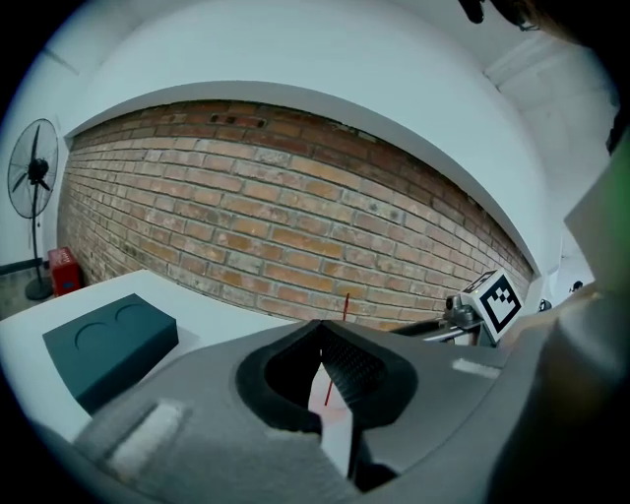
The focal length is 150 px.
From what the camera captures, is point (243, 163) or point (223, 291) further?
point (223, 291)

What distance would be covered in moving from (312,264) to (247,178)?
341mm

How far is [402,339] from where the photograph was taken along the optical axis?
66 mm

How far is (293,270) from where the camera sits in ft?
1.513

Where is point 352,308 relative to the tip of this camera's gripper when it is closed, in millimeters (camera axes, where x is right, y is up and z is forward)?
(124, -153, 387)

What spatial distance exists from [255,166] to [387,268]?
55.5 centimetres

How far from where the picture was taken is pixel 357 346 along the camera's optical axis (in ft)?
0.208

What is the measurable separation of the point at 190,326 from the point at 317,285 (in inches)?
15.10

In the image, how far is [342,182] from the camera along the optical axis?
445 millimetres

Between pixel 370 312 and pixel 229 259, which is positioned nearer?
pixel 229 259

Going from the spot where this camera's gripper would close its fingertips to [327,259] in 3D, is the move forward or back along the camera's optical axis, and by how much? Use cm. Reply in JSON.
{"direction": "forward", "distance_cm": 35.8}

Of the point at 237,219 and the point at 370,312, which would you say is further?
the point at 370,312

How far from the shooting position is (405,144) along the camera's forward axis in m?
0.374

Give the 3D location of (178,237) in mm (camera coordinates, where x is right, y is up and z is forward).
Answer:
(-476, 44, 409)

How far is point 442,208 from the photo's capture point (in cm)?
49.1

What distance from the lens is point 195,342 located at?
25.4 cm

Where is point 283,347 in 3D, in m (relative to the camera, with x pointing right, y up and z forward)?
(-0.015, -0.045, 0.061)

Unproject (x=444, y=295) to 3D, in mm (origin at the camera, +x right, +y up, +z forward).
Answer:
(592, -209, 541)

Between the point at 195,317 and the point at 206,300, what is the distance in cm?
9.9

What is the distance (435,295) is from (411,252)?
259mm

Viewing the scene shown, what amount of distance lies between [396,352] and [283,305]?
46.3 centimetres

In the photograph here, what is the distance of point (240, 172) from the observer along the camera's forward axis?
1.347 ft

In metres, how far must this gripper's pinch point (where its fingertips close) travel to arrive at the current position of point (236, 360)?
0.074

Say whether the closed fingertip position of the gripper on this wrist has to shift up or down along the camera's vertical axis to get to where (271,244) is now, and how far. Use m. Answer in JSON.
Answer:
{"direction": "up", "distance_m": 0.071}

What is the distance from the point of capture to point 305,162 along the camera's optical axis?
1.402 ft
